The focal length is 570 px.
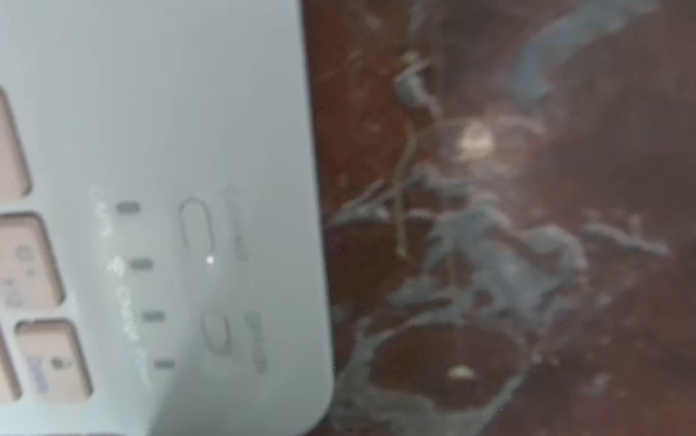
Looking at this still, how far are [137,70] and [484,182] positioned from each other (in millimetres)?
46

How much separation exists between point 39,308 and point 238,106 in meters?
0.04

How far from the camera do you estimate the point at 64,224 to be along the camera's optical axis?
2.76 inches

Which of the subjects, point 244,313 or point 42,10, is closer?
point 42,10

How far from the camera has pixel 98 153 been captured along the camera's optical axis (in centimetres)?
6.6

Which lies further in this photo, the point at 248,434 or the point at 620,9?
the point at 248,434

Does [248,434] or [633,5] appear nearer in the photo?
[633,5]

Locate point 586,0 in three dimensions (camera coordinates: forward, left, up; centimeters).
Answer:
(6.9, -2.5, 2.3)

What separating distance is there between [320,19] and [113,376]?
0.06m

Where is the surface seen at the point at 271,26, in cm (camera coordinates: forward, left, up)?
(6.2, 0.9, 2.0)

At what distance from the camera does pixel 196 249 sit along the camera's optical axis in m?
0.07

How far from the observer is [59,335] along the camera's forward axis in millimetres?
78

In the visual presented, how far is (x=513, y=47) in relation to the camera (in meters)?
0.07

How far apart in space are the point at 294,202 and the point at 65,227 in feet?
0.10

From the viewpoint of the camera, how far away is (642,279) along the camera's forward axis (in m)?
0.09

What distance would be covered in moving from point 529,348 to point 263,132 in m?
0.05

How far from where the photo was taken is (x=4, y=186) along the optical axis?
0.217ft

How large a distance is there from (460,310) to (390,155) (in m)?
0.03

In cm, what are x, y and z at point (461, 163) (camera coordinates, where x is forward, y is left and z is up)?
(7.8, -1.3, 0.7)

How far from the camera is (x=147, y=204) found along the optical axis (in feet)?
0.23

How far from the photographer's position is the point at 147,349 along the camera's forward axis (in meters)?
0.08
